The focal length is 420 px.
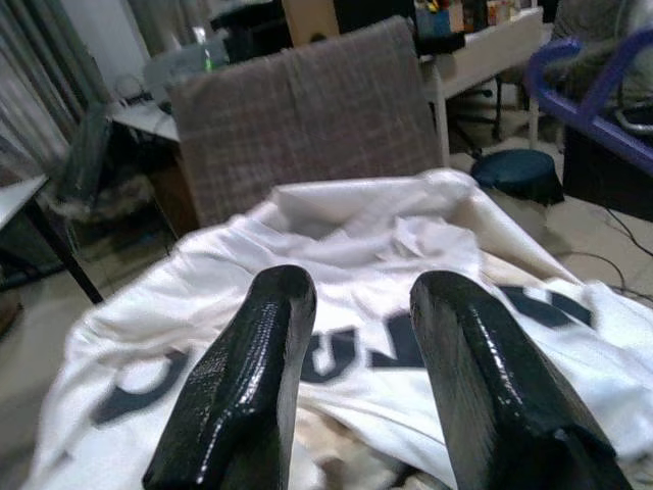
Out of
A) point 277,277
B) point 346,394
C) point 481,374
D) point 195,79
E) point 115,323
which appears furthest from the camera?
point 195,79

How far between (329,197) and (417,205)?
0.317 ft

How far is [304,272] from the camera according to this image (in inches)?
3.99

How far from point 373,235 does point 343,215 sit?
0.138 feet

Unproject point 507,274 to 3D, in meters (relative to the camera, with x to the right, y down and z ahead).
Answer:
(0.157, 0.026, 0.362)

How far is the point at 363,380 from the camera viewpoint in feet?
0.875

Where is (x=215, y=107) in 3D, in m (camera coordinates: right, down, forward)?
(-0.165, -0.200, 0.607)

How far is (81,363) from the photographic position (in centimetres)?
33.9

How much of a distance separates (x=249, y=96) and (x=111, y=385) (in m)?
0.439

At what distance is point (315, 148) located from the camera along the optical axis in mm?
607

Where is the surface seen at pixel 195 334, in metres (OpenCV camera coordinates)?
(-0.117, 0.079, 0.363)

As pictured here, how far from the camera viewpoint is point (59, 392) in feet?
1.074

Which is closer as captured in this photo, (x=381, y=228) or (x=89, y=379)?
(x=89, y=379)

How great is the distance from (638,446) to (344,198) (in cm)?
31.9

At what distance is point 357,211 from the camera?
1.491 ft

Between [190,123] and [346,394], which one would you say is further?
[190,123]

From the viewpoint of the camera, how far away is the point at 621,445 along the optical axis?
0.200 m

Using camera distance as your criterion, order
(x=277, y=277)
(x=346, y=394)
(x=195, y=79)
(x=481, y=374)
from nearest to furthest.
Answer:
1. (x=481, y=374)
2. (x=277, y=277)
3. (x=346, y=394)
4. (x=195, y=79)

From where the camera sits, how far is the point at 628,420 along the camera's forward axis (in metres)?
0.202

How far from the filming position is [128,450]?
0.796ft

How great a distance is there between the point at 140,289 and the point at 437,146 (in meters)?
0.434

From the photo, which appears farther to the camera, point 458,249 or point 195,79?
point 195,79

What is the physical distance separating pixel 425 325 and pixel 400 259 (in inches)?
13.00
